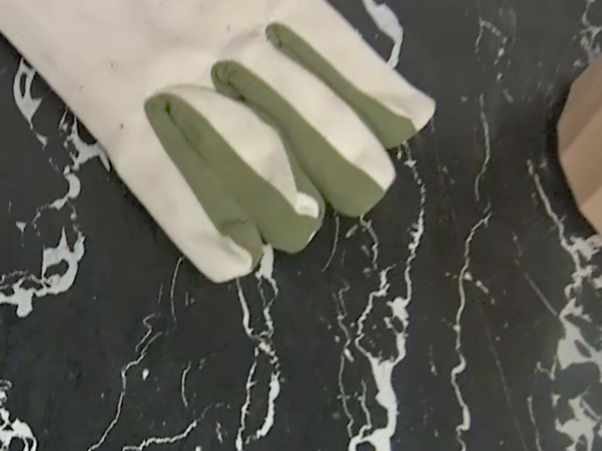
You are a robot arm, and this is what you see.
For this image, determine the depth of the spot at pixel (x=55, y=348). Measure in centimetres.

about 23.5cm

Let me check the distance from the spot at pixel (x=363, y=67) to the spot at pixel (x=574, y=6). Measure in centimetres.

about 14.5cm

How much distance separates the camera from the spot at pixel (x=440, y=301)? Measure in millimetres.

about 322mm

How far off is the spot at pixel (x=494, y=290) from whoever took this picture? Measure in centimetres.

about 33.7cm

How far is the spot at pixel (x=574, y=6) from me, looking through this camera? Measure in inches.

about 16.5in

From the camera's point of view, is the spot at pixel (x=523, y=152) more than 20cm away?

yes

